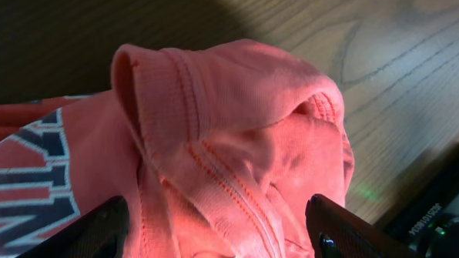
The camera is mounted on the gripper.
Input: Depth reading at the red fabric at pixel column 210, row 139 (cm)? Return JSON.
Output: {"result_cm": 9.9}
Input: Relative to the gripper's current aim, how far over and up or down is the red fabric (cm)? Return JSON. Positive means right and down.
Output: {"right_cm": -0.2, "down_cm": -2.2}
